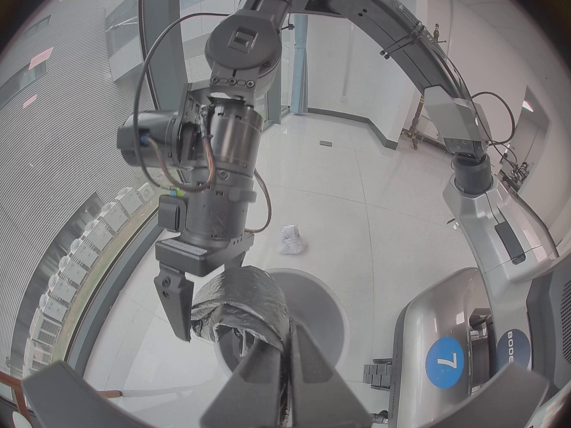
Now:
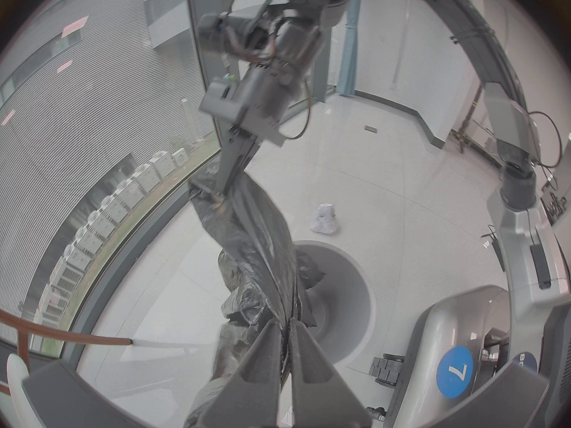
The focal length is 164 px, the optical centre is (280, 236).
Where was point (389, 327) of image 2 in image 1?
[373, 331]
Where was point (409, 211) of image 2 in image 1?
[373, 216]
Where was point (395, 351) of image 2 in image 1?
[383, 354]
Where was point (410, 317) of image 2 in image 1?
[392, 317]
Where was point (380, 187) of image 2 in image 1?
[341, 198]
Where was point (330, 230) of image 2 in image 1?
[298, 250]
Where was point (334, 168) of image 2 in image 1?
[295, 187]
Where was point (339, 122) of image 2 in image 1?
[295, 141]
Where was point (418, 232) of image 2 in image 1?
[385, 234]
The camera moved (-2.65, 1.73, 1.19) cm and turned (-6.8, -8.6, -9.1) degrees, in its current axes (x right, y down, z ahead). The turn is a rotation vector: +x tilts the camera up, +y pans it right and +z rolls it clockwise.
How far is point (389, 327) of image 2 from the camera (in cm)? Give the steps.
In image 1: (373, 331)
Lens distortion: too large to triangulate
Depth by eye ~ 41.5 cm
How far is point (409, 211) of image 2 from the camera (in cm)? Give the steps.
In image 1: (373, 216)
Lens distortion: too large to triangulate
Depth by eye ~ 65.3 cm
